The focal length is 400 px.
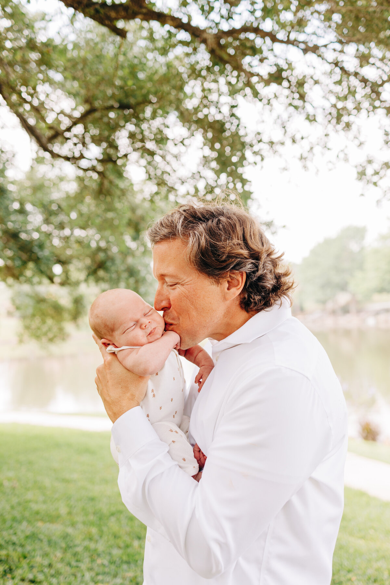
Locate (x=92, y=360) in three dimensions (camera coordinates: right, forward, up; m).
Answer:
(-5.60, 21.56, -3.70)

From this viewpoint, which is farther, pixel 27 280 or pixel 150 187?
pixel 27 280

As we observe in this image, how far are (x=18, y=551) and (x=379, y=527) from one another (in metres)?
4.02

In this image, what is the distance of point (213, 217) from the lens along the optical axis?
1.67m

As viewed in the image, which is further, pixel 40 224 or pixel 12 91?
pixel 40 224

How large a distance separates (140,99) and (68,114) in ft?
3.12

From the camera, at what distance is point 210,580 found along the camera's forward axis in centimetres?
131

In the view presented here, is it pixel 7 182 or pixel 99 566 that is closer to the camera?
pixel 99 566

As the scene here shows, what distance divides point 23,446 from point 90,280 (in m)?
3.45

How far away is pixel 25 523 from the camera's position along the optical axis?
4.12m

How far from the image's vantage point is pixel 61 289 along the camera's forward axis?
33.1ft

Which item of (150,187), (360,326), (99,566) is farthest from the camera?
(360,326)

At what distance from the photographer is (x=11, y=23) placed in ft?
13.8

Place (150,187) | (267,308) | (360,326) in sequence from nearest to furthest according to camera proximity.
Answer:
(267,308), (150,187), (360,326)

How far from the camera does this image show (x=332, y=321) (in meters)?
30.2

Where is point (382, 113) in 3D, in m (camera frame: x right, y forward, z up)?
(1.95, 4.12, 1.86)

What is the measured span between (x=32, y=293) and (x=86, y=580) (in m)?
7.95

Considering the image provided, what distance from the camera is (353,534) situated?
4.62 m

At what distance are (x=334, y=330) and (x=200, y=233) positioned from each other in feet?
96.2

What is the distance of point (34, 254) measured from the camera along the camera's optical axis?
274 inches

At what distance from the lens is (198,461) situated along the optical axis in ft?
5.20

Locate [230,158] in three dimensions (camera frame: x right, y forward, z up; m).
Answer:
(0.40, 4.49, 1.52)

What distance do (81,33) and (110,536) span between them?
5.93 meters
